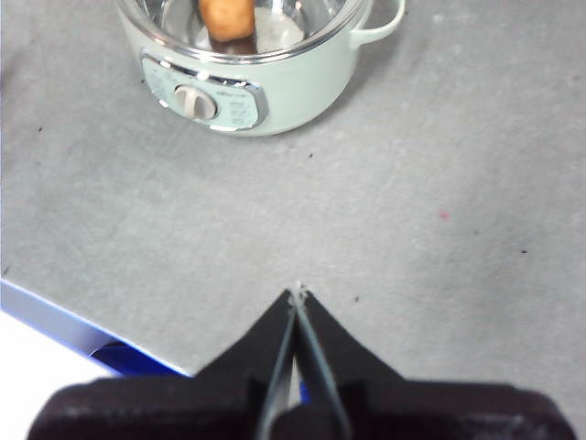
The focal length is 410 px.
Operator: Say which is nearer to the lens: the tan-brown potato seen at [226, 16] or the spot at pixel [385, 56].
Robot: tan-brown potato seen at [226, 16]
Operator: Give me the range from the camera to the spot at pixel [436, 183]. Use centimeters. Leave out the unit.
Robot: 46
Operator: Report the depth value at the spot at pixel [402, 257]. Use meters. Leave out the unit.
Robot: 0.43
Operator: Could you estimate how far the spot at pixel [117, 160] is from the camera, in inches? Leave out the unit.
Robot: 18
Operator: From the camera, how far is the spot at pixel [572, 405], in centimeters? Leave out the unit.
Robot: 39
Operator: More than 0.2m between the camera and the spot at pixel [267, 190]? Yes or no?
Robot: Yes
